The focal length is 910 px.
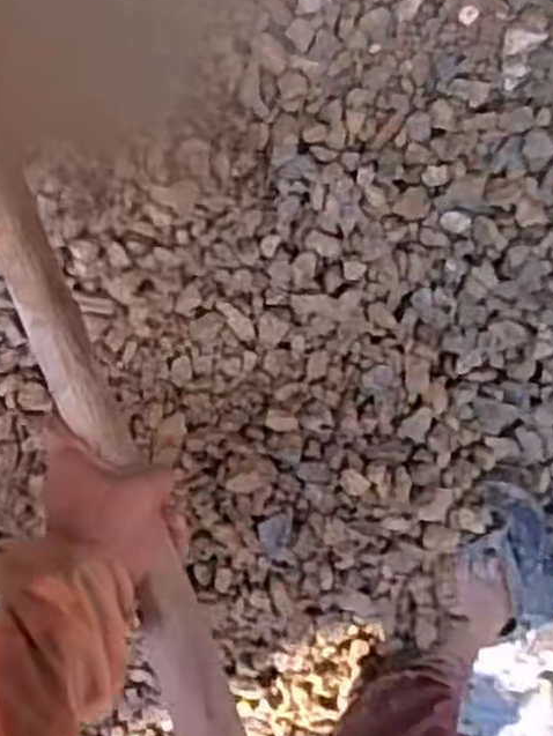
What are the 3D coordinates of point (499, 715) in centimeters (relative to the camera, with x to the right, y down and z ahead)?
(25.6, 40.2, 120.3)

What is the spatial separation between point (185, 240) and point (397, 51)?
25.5 cm

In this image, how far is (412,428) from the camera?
40.88 inches

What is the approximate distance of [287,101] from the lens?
84.3 cm

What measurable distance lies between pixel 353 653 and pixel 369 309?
0.381m

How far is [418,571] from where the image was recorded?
1050mm

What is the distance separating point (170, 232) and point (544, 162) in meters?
0.354

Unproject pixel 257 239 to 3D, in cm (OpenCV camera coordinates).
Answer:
(-2.0, -13.0, 90.5)

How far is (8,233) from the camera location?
0.595m

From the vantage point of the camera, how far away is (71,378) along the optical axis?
1.875 feet

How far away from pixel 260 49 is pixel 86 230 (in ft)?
0.807

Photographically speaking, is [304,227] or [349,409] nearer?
[304,227]

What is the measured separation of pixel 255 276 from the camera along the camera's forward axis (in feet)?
3.031

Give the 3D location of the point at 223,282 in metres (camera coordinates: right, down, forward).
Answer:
(-0.055, -0.091, 0.940)

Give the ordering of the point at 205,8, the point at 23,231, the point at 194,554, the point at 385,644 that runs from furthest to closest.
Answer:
the point at 385,644, the point at 194,554, the point at 205,8, the point at 23,231

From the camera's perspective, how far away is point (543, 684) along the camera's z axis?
3.943 ft

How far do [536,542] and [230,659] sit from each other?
372 mm

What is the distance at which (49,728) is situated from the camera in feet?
1.376

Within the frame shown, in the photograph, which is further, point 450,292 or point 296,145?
point 450,292

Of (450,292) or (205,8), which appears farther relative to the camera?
(450,292)

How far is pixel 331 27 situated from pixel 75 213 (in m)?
0.289

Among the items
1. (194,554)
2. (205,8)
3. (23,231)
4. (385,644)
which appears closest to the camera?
(23,231)

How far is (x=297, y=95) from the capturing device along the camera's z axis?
0.838 m
